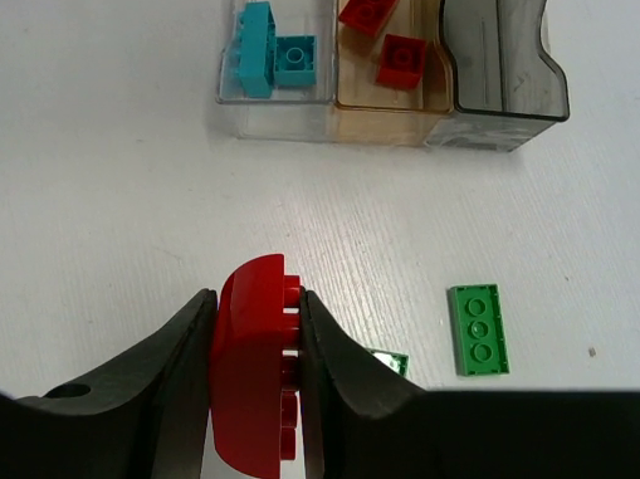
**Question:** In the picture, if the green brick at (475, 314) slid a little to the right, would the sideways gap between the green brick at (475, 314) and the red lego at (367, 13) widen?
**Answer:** yes

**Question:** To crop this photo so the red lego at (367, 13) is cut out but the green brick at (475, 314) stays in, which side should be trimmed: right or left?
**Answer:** left

